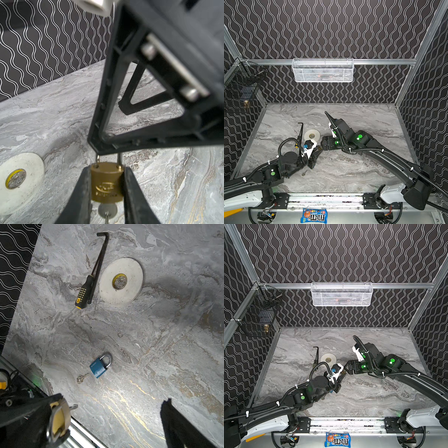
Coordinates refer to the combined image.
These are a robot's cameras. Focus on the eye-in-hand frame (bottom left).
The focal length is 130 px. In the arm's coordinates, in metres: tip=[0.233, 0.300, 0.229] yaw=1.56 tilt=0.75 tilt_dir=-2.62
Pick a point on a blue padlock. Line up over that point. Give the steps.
Blue padlock: pixel (99, 366)
Where the gripper would land: (147, 374)
Offset right in the picture ~ -0.115 m
Offset up in the picture ~ 0.016 m
Picture right, in the arm's axes = (cos(yaw), sin(yaw)) = (cos(1.56), sin(1.56)) = (0.011, 1.000)
Picture up, in the arm's axes = (-sin(yaw), cos(yaw)) = (-1.000, 0.011)
Move = offset right * picture right + offset up * picture up = -0.115 * (0.011, 1.000) + 0.016 * (-1.000, 0.011) = (-0.017, -0.115) m
Goal = tip + move = (0.233, 0.300) + (-0.017, -0.115) = (0.216, 0.185) m
Distance to move = sqrt((-0.017)**2 + (-0.115)**2) = 0.116 m
Lined up before moving (within 0.02 m)? 0.116 >= 0.02, so no
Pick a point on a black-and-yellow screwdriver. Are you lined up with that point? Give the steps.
Black-and-yellow screwdriver: pixel (83, 293)
Where the gripper would land: (147, 374)
Offset right in the picture ~ -0.156 m
Offset up in the picture ~ 0.203 m
Picture right, in the arm's axes = (cos(yaw), sin(yaw)) = (cos(1.56), sin(1.56)) = (0.011, 1.000)
Picture up, in the arm's axes = (-sin(yaw), cos(yaw)) = (-1.000, 0.011)
Move = offset right * picture right + offset up * picture up = -0.156 * (0.011, 1.000) + 0.203 * (-1.000, 0.011) = (-0.205, -0.154) m
Goal = tip + move = (0.233, 0.300) + (-0.205, -0.154) = (0.028, 0.146) m
Distance to move = sqrt((-0.205)**2 + (-0.154)**2) = 0.256 m
Lined up (within 0.02 m)? 0.256 >= 0.02, so no
